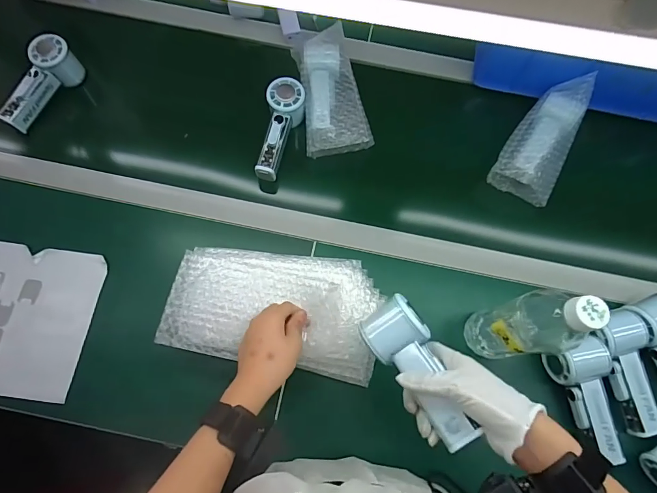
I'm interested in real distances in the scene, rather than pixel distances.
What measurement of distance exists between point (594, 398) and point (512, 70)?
0.516m

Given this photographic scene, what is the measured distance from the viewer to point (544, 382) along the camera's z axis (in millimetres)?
524

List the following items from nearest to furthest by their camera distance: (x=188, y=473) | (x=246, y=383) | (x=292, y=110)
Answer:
(x=188, y=473)
(x=246, y=383)
(x=292, y=110)

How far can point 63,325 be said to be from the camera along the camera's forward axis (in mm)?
523

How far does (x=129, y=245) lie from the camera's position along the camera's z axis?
0.631 meters

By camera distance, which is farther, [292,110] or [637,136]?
[637,136]

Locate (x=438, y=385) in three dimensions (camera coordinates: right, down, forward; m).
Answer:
(0.101, 0.127, 0.355)

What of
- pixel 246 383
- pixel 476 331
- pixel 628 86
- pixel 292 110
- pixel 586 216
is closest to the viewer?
pixel 246 383

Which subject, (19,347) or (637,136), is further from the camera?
(637,136)

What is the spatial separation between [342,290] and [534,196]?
1.091 ft

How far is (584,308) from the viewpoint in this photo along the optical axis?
0.333m

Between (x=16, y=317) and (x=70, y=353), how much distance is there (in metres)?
0.095

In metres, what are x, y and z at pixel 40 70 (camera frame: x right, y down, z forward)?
(-0.439, -0.268, 0.592)

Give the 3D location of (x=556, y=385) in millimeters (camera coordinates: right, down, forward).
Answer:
(304, 186, 518)

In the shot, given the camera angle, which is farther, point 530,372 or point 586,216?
point 586,216

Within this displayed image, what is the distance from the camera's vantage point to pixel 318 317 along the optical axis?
0.484 meters

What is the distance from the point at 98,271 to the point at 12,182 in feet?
0.506

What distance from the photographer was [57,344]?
20.36 inches

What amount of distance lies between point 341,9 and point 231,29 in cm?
58.0

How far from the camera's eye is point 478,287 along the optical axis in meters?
0.576

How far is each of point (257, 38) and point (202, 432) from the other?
25.86 inches

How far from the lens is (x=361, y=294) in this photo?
52.2 cm

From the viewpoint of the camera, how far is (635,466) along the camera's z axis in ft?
1.606
